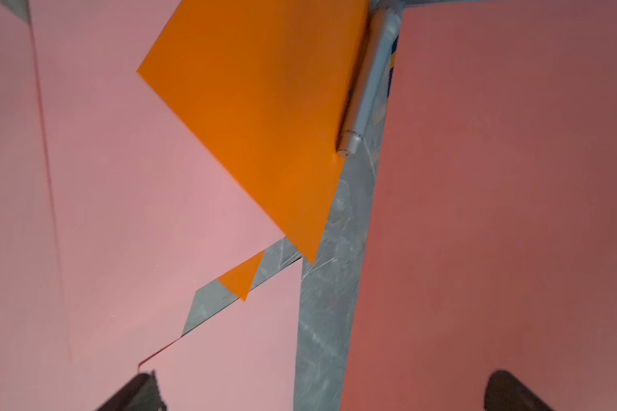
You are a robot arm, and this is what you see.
Is the orange paper located at 249,63 inside 10cm of the manipulator's finger tips?

No

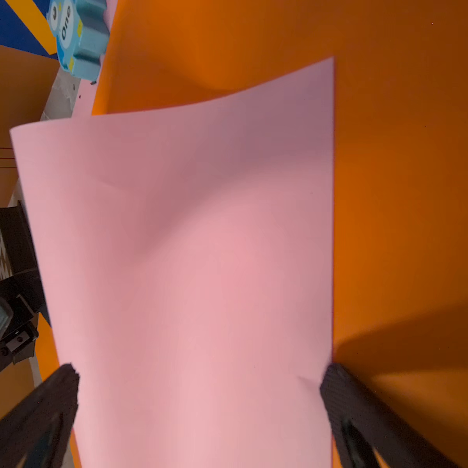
Is the pink paper located at 173,373 inside 2.6cm of the manipulator's finger tips?

No

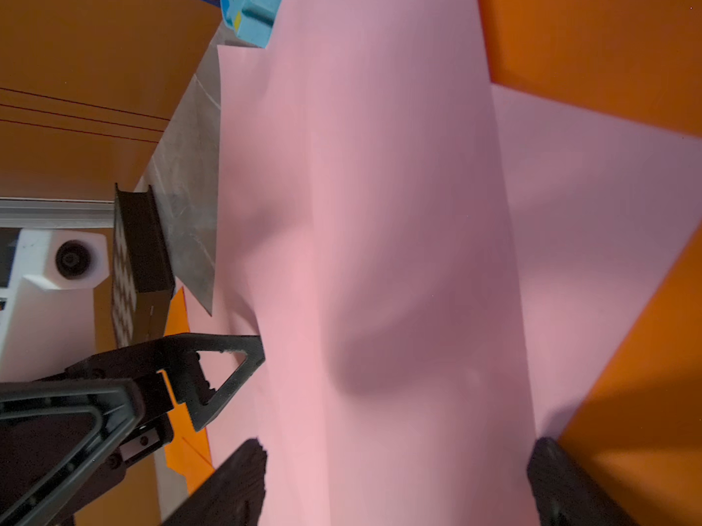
Is the pink sheet located at 344,265 inside 5.3cm of the manipulator's finger tips?

No

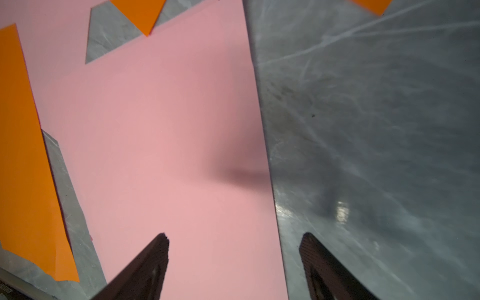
Is the pink paper located at 150,117 inside 7cm of the manipulator's finger tips?

No

